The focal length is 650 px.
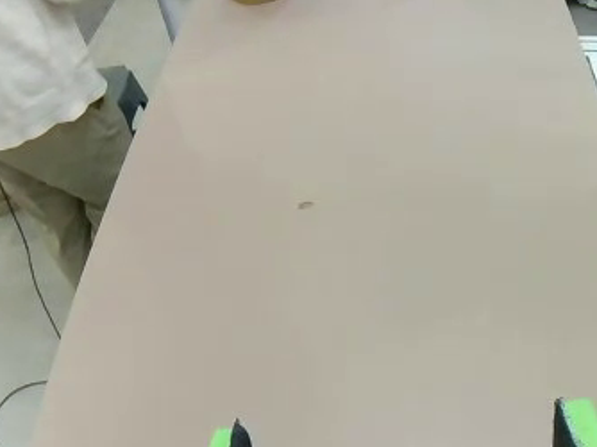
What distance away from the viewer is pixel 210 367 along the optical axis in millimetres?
594

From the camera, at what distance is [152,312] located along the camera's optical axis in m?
0.644

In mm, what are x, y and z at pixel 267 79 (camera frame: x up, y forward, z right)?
(194, 859, -43)

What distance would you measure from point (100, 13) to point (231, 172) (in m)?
2.543

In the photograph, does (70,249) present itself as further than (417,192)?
Yes

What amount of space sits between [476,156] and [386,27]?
28.8 cm

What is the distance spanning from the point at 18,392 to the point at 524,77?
4.871ft

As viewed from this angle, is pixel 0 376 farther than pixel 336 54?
Yes

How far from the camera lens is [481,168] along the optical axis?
69.9 centimetres

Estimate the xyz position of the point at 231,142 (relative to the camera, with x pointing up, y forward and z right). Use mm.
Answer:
(100, 787, -83)

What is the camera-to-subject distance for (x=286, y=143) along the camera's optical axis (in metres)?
0.772

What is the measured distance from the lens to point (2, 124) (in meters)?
1.031

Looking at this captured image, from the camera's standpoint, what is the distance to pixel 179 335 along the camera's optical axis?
62.2cm

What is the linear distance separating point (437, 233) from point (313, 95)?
274 millimetres

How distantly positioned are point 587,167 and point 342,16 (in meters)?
0.441

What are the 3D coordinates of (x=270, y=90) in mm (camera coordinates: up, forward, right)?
(176, 843, -38)

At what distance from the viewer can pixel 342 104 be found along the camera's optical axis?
80.2cm

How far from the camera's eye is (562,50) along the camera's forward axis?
0.814 metres

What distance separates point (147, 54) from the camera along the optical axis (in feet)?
8.799

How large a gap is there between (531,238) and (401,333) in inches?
6.77

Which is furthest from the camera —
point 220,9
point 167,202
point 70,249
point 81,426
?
point 70,249

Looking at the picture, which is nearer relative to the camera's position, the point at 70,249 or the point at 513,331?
the point at 513,331

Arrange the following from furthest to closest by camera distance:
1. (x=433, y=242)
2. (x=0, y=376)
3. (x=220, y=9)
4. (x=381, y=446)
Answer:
(x=0, y=376) > (x=220, y=9) > (x=433, y=242) > (x=381, y=446)
